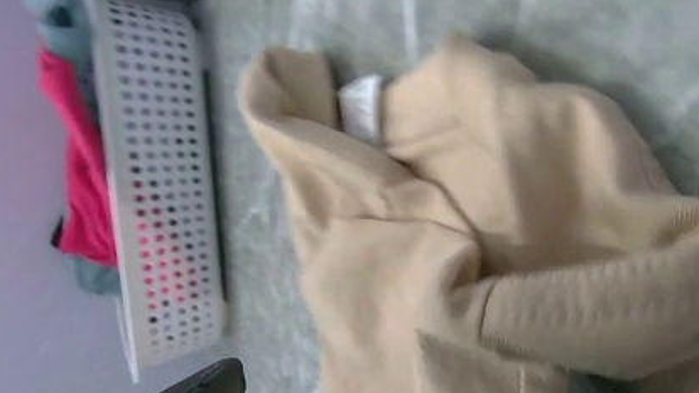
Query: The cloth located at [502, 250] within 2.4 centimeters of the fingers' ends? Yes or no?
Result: No.
